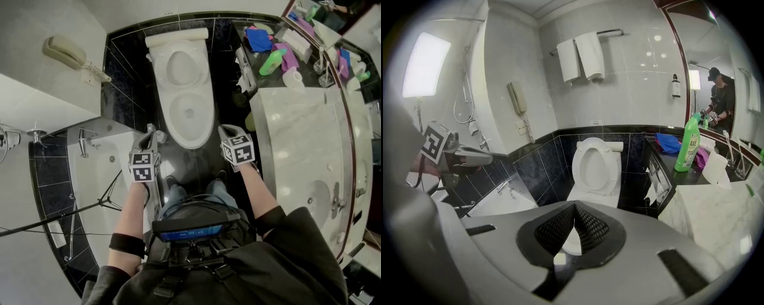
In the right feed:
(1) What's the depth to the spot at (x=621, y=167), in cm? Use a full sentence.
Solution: Along the camera's viewing axis, the spot at (x=621, y=167) is 83.0 cm out.
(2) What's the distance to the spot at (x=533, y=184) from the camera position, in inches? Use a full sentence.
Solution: Seen from the camera, the spot at (x=533, y=184) lies at a depth of 26.7 in.
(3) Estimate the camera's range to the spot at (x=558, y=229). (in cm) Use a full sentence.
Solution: The camera is separated from the spot at (x=558, y=229) by 7.2 cm.
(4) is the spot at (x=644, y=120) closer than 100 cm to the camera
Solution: yes
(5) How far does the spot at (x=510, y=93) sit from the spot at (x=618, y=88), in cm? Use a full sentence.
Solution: The segment joining the spot at (x=618, y=88) and the spot at (x=510, y=93) has a length of 74.1 cm.
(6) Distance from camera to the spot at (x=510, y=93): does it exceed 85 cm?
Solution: no
